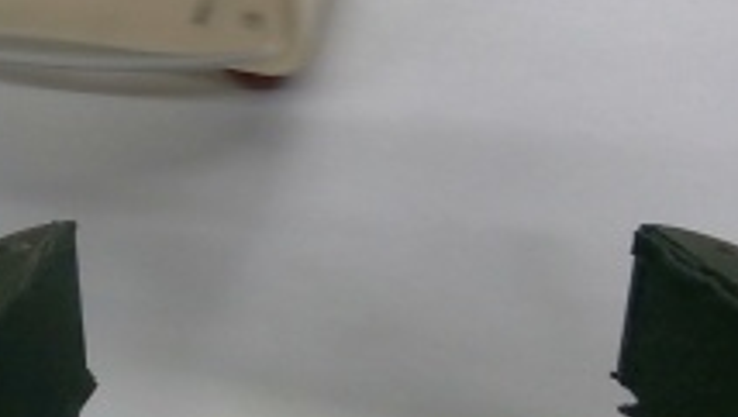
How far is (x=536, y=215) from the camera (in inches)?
6.21

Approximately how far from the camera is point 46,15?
16.7cm

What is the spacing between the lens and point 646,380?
0.312 feet

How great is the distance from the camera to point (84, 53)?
0.17 meters

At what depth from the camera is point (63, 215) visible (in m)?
0.16

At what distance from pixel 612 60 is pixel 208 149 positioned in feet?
0.31

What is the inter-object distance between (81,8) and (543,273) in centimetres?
11.8

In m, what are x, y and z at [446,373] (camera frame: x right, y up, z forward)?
(0.014, -0.031, 0.140)

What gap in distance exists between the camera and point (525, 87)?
0.18 meters

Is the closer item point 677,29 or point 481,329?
point 481,329

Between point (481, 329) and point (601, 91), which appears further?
point (601, 91)

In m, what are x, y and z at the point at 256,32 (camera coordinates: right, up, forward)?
(-0.026, 0.040, 0.168)

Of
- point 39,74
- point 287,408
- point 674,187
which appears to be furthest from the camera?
point 39,74

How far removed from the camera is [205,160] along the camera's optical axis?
16.7 cm

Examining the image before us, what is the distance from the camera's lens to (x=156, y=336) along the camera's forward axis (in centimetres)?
14.4

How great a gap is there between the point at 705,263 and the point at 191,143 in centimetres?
11.6

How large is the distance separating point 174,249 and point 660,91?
0.371ft

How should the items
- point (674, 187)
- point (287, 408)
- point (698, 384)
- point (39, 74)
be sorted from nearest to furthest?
point (698, 384)
point (287, 408)
point (674, 187)
point (39, 74)

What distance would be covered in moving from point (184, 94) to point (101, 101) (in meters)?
0.02

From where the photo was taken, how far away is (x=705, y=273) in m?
0.09

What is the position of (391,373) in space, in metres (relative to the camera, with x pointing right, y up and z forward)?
(0.004, -0.031, 0.140)

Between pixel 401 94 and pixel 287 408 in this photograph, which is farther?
pixel 401 94
